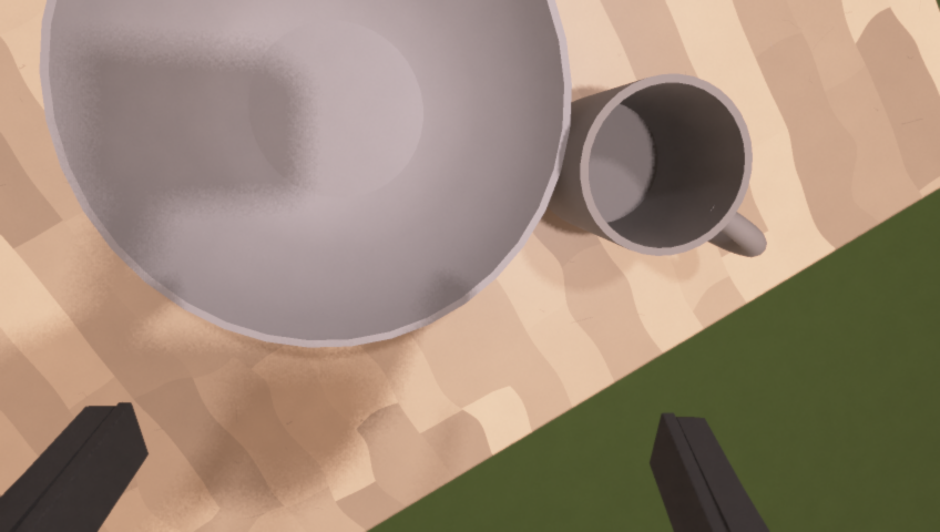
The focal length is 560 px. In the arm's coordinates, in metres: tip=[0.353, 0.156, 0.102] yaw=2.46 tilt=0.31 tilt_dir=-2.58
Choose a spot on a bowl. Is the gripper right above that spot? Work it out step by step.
Bowl: pixel (310, 151)
Where the gripper would land: (404, 258)
Error right in the image ≈ -0.044 m
Error up in the image ≈ 0.048 m
Image right, in the arm's axes = (cos(yaw), sin(yaw)) = (cos(2.46), sin(2.46)) = (-0.777, 0.630)
Image up, in the arm's axes = (-sin(yaw), cos(yaw)) = (-0.630, -0.777)
Move = error right * image right + error up * image up = -0.044 * (-0.777, 0.630) + 0.048 * (-0.630, -0.777) = (0.004, -0.065) m
Goal = tip + move = (0.353, 0.156) + (0.004, -0.065) = (0.357, 0.091) m
Distance to move = sqrt(0.004^2 + (-0.065)^2) = 0.065 m
Lined up (within 0.02 m)? 0.065 >= 0.02, so no
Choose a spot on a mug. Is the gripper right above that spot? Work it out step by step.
Mug: pixel (658, 169)
Where the gripper would land: (404, 258)
Error right in the image ≈ 0.125 m
Error up in the image ≈ 0.042 m
Image right, in the arm's axes = (cos(yaw), sin(yaw)) = (cos(2.46), sin(2.46)) = (-0.777, 0.630)
Image up, in the arm's axes = (-sin(yaw), cos(yaw)) = (-0.630, -0.777)
Move = error right * image right + error up * image up = 0.125 * (-0.777, 0.630) + 0.042 * (-0.630, -0.777) = (-0.124, 0.046) m
Goal = tip + move = (0.353, 0.156) + (-0.124, 0.046) = (0.229, 0.202) m
Distance to move = sqrt((-0.124)^2 + 0.046^2) = 0.132 m
Lined up (within 0.02 m)? 0.132 >= 0.02, so no
